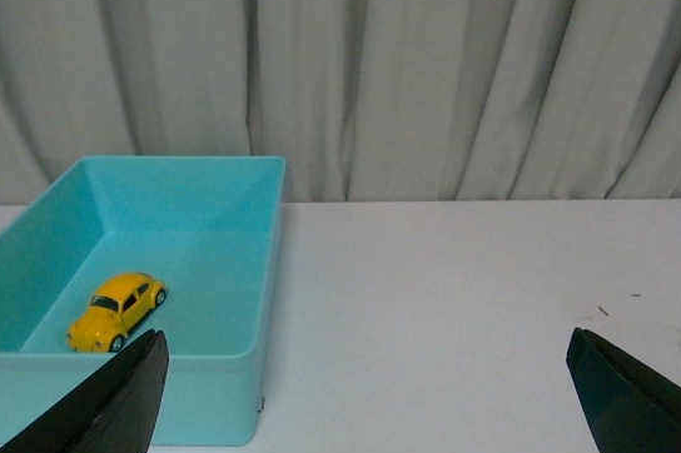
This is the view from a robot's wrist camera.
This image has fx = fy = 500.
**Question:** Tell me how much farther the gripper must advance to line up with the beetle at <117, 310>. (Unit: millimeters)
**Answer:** 253 millimeters

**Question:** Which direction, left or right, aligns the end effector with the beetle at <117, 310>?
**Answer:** Left

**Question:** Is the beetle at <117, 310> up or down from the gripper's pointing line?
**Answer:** Down

